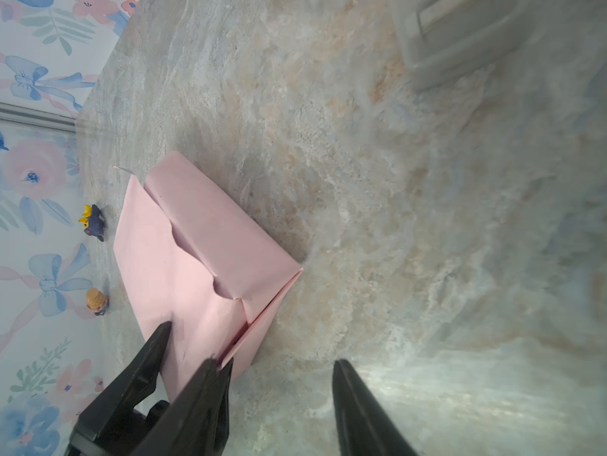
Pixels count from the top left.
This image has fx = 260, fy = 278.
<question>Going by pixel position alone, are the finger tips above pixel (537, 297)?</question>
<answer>No.</answer>
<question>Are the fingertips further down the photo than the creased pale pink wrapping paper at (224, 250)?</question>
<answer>Yes.</answer>
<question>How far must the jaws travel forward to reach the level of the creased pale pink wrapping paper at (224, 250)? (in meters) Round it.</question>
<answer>Projected onto the approach axis, the distance from the fingertips to the creased pale pink wrapping paper at (224, 250) comes to 0.10 meters.</answer>
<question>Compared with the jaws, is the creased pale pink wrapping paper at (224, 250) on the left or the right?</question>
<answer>In the photo, the creased pale pink wrapping paper at (224, 250) is found to the left of the gripper.</answer>
